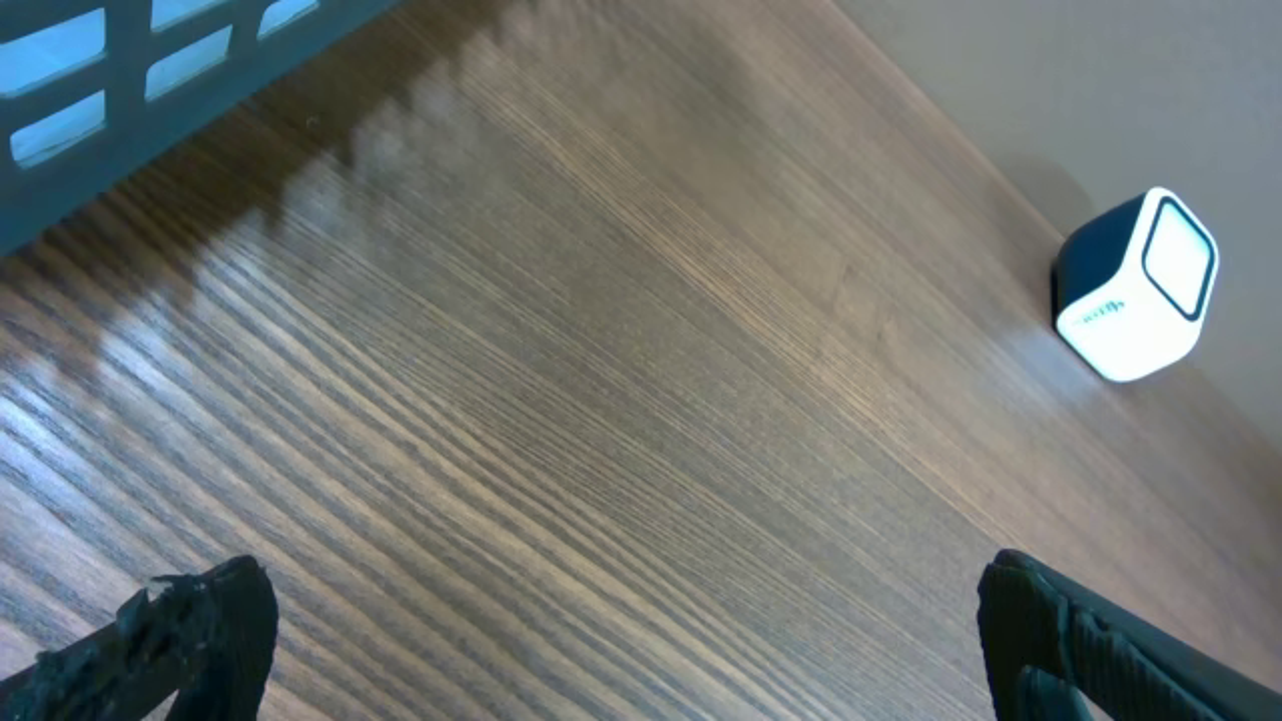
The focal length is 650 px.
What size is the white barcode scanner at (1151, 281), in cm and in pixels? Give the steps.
True size ≈ 13.8 cm
Edge pixels: (1057, 330), (1214, 249)
Size in the image = √((1214 - 1057)² + (330 - 249)²) = 177 px
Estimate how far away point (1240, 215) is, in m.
0.538
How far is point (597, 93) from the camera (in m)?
0.317
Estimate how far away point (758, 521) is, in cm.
25.9
